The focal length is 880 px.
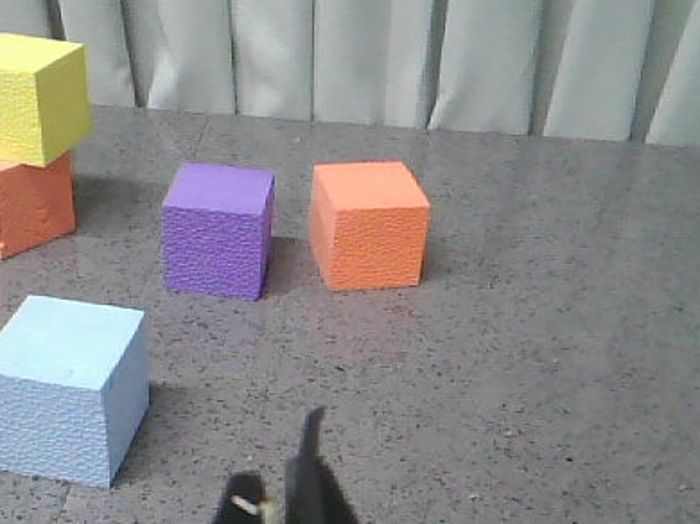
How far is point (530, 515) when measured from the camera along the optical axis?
0.413m

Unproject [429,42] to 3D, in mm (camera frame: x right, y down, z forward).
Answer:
(66, -184, 761)

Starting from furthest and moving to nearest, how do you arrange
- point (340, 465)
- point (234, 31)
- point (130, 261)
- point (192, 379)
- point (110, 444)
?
point (234, 31), point (130, 261), point (192, 379), point (340, 465), point (110, 444)

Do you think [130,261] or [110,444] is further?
[130,261]

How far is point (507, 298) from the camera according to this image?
0.573 m

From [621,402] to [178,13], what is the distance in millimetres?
480

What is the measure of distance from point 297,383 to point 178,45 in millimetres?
397

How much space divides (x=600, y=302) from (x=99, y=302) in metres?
0.314

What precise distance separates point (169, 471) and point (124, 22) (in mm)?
479

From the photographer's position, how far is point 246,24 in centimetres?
76.5

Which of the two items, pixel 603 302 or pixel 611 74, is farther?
pixel 611 74

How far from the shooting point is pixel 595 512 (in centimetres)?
42.0

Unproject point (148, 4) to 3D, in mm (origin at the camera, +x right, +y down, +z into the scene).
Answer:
(-173, -220, 755)

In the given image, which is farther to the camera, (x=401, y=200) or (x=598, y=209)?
(x=598, y=209)

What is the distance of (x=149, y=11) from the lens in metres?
0.759

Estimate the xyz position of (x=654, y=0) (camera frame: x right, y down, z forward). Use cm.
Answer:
(23.9, -20.7, 74.3)

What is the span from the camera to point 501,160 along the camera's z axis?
0.755 m

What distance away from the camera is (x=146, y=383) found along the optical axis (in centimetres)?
43.7

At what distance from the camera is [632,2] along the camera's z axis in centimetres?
74.0

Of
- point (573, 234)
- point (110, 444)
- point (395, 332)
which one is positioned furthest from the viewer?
point (573, 234)

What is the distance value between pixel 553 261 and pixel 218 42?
34.7 centimetres

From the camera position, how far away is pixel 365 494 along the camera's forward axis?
41.3 cm

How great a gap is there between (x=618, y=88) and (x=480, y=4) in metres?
0.142
